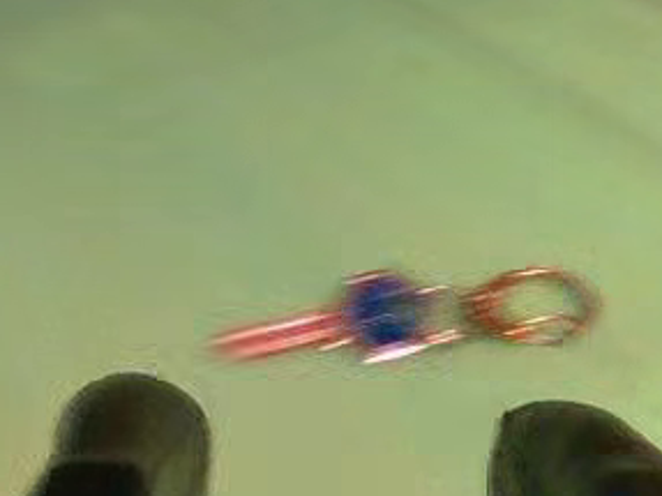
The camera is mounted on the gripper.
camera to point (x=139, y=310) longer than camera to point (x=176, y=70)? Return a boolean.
false
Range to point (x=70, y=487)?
7.3 cm
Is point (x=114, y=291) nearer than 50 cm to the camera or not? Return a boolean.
true
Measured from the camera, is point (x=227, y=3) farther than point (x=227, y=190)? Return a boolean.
true
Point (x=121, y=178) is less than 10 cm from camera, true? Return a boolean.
false
